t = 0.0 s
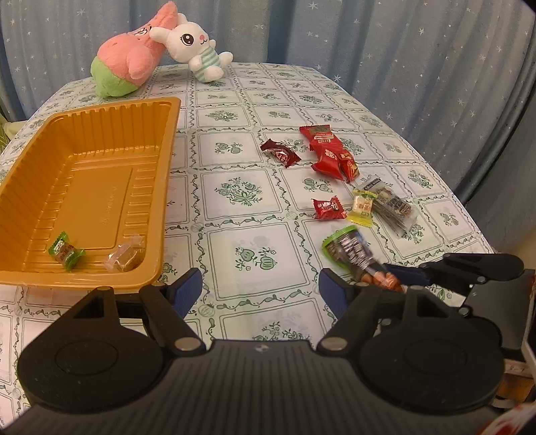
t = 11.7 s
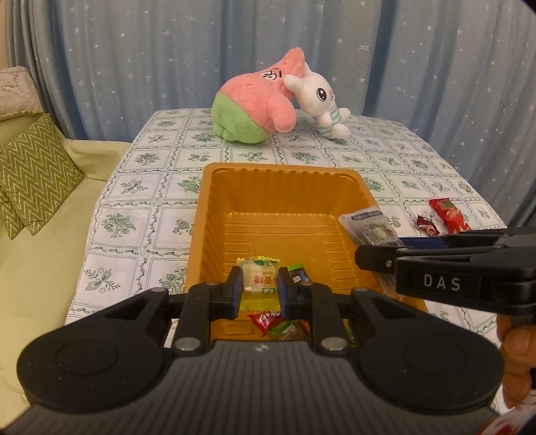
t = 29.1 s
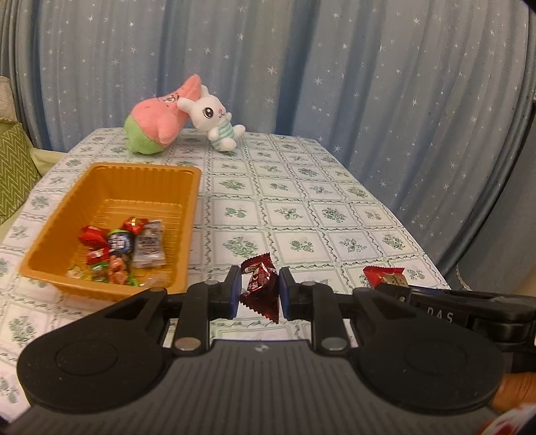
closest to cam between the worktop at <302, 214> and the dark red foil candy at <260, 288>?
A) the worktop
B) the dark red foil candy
B) the dark red foil candy
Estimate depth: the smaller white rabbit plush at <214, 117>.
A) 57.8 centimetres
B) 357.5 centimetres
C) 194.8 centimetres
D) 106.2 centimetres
A) 57.8 centimetres
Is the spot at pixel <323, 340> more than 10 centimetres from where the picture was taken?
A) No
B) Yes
A) No
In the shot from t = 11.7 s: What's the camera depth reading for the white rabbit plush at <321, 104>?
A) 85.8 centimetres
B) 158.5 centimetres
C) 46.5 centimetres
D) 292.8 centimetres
C) 46.5 centimetres
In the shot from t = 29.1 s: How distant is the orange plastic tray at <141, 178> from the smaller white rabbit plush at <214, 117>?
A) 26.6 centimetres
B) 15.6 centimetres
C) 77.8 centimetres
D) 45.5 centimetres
A) 26.6 centimetres
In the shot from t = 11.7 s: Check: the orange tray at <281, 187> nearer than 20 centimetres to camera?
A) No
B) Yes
A) No
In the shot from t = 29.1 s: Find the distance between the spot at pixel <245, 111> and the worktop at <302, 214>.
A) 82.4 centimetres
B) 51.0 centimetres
B) 51.0 centimetres
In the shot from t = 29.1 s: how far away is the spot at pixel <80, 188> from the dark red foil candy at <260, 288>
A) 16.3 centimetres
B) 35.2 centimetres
B) 35.2 centimetres
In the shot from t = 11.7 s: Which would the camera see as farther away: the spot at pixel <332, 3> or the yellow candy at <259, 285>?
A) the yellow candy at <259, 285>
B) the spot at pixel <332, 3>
B) the spot at pixel <332, 3>
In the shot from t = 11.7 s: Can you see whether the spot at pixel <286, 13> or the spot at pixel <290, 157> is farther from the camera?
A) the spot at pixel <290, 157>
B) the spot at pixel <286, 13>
B) the spot at pixel <286, 13>
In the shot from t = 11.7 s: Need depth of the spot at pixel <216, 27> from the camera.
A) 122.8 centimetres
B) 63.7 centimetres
B) 63.7 centimetres
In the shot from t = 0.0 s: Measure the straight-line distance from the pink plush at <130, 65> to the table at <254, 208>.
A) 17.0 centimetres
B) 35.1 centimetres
B) 35.1 centimetres
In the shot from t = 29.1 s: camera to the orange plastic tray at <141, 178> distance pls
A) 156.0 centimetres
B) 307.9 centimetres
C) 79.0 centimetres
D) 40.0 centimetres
D) 40.0 centimetres
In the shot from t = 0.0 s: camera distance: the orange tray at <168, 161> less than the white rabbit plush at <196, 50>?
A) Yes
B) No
A) Yes
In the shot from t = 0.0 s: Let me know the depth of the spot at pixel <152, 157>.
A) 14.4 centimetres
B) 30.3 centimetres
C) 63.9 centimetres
B) 30.3 centimetres
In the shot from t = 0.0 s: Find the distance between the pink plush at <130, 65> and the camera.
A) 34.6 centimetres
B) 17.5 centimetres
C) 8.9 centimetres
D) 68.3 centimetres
A) 34.6 centimetres
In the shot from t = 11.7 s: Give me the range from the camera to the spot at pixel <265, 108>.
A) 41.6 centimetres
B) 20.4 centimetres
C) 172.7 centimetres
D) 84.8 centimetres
A) 41.6 centimetres
